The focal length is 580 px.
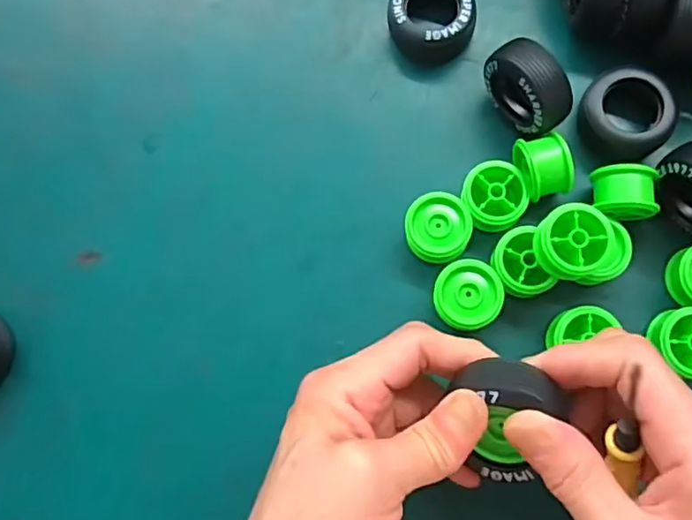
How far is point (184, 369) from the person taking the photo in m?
0.323

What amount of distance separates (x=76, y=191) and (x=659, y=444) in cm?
31.4

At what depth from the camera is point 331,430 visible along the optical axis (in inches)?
8.69

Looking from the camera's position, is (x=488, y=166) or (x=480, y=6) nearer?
(x=488, y=166)

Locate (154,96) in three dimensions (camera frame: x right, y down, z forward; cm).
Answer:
(-10.9, -9.5, 34.1)

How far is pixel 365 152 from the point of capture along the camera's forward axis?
1.090ft

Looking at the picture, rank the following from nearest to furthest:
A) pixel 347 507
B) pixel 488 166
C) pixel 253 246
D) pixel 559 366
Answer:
pixel 347 507 < pixel 559 366 < pixel 488 166 < pixel 253 246

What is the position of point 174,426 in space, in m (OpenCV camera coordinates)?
(-0.088, 0.085, 0.319)

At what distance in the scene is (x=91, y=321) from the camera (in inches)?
12.99

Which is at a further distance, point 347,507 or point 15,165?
point 15,165

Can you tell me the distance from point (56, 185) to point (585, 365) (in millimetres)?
294

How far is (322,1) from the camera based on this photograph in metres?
0.344

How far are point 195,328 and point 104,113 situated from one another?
135 mm

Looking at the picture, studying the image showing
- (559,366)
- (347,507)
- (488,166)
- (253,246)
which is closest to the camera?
(347,507)

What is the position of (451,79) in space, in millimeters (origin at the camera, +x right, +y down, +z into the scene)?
(62, -106, 333)

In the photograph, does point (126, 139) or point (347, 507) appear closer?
point (347, 507)

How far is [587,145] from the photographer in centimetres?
31.3

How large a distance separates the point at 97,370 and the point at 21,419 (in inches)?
1.72

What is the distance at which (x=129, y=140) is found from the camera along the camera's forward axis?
0.341 metres

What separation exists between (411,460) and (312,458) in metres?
0.036

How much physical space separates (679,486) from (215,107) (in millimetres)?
287

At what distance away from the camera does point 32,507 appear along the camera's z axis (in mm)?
315

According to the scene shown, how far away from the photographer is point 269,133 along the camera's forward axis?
0.331 m
